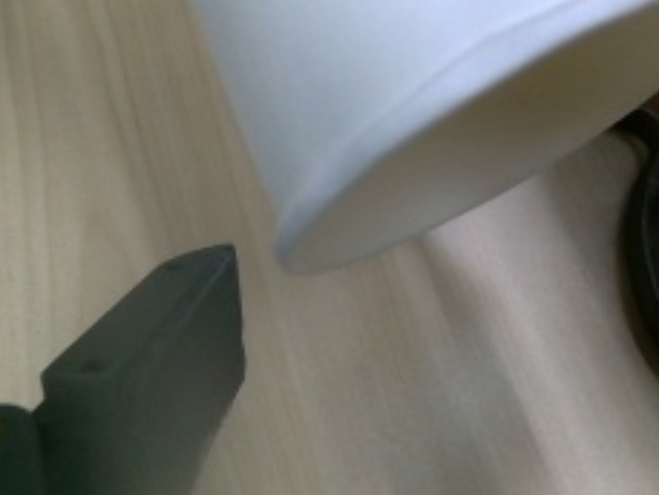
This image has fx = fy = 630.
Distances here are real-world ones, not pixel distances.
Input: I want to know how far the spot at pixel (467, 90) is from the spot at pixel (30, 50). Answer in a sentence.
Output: The straight-line distance between the spot at pixel (467, 90) and the spot at pixel (30, 50) is 6.6 in.
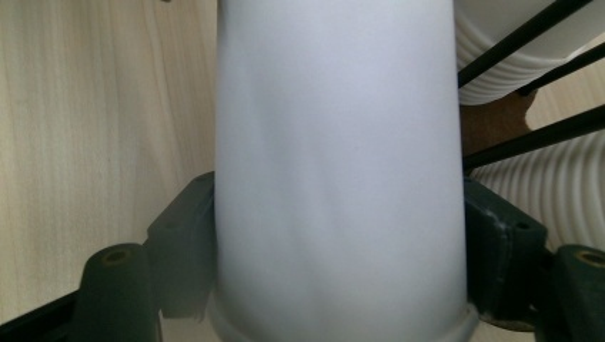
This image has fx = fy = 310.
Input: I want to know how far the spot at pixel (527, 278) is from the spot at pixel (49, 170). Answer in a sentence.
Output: The straight-line distance between the spot at pixel (527, 278) and the spot at pixel (49, 170) is 7.3 in.
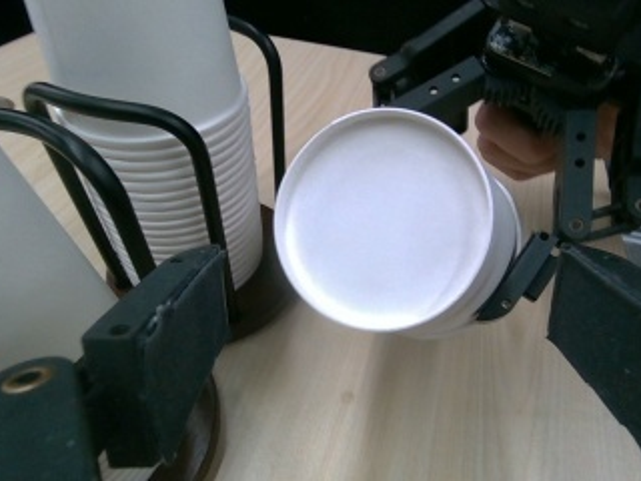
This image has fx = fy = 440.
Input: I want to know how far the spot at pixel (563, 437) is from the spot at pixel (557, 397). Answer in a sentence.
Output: The straight-line distance between the spot at pixel (563, 437) and the spot at pixel (557, 397) is 0.8 in.
